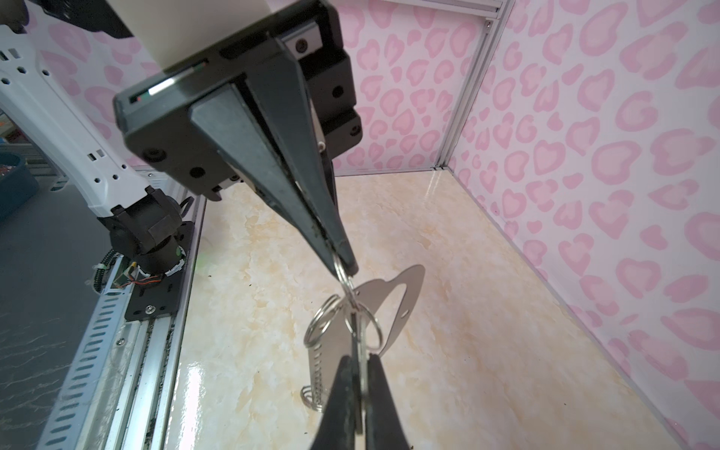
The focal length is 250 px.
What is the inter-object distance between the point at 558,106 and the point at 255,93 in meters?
0.665

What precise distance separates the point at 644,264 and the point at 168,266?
81.5 centimetres

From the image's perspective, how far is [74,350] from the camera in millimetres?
360

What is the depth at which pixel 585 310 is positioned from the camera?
51.6 cm

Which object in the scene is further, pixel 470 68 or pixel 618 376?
pixel 470 68

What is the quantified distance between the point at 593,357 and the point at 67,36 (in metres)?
1.122

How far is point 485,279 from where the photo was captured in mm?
545

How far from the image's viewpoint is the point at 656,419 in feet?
1.314

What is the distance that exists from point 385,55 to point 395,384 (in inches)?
26.70

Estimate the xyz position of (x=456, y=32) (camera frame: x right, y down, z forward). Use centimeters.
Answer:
(25.2, -46.3, 64.3)

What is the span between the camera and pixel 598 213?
481mm

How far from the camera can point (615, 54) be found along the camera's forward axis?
0.440 meters

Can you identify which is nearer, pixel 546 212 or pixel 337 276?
pixel 337 276

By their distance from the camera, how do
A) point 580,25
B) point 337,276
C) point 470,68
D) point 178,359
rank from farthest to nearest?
point 470,68
point 580,25
point 178,359
point 337,276

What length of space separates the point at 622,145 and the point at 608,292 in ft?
0.828

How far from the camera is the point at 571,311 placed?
53.6 centimetres

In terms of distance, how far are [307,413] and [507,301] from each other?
16.58 inches

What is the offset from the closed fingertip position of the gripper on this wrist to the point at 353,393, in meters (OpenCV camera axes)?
(0.000, -0.003, -0.018)

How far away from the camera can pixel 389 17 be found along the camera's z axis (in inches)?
23.06

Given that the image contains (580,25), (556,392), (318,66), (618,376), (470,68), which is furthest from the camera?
(470,68)

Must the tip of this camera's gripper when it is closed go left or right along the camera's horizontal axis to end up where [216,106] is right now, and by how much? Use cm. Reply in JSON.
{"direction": "left", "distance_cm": 5.2}

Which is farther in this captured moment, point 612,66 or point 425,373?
point 612,66

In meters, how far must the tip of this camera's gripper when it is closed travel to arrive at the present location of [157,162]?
0.112

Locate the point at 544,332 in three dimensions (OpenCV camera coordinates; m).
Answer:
(0.354, 0.188, 0.478)

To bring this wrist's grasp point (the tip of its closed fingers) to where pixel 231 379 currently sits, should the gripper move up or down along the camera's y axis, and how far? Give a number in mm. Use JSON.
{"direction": "down", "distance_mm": 156}

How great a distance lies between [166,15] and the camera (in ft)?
0.305

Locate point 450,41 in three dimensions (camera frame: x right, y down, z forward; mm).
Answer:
(238, -448, 652)
